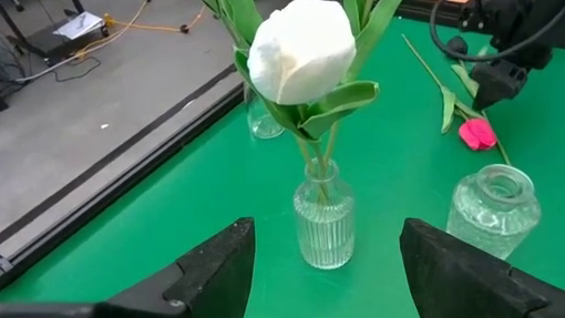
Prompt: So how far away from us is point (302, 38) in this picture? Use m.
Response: Approximately 0.107 metres

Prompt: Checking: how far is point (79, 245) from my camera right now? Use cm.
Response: Approximately 45.2 centimetres

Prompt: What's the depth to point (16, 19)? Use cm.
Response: Approximately 328.9 centimetres

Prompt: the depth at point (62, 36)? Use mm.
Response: Approximately 2847 millimetres

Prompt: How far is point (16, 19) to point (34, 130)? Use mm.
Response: Approximately 1773 millimetres

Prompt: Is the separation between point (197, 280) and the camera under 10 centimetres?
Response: Yes

